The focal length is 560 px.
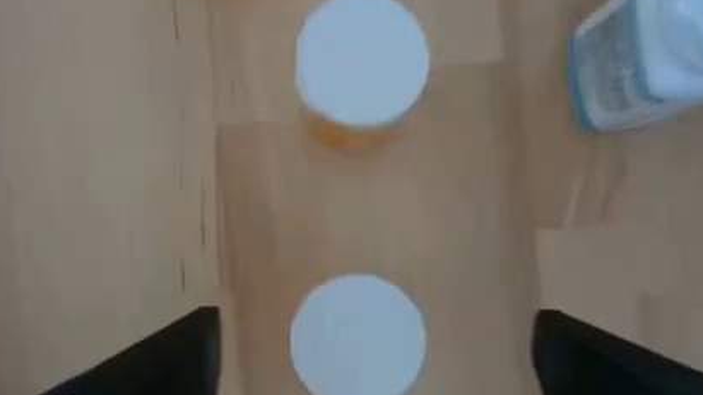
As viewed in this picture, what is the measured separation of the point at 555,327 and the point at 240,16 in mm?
206

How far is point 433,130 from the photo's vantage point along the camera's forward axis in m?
0.255

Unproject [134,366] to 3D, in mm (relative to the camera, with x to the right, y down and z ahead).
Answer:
(-30, 24, 74)

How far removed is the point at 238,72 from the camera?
0.826ft

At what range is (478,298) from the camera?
24.8 centimetres

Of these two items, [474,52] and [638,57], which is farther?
[474,52]

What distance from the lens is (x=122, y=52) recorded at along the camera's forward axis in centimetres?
24.9

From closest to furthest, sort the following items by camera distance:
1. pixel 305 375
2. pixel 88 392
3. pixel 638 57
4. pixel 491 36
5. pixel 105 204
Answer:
pixel 88 392, pixel 305 375, pixel 638 57, pixel 105 204, pixel 491 36

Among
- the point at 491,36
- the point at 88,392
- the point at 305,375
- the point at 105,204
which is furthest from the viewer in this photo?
the point at 491,36

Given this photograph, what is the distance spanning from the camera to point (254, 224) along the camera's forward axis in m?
0.245

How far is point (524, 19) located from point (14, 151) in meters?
0.237

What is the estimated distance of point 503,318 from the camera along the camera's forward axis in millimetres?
248

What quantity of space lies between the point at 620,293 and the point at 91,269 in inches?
9.38

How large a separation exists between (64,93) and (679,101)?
254mm

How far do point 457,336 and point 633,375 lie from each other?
173 millimetres

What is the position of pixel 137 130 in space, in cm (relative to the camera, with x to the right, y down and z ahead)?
(-9.5, -2.9, 24.6)

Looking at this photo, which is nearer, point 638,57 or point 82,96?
point 638,57

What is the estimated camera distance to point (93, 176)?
0.795ft

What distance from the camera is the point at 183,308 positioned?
239mm

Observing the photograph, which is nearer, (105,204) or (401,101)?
(401,101)

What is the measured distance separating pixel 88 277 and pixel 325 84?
0.455 ft

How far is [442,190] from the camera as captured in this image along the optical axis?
0.828ft

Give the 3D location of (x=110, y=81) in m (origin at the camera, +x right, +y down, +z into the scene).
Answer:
(-0.107, -0.051, 0.247)
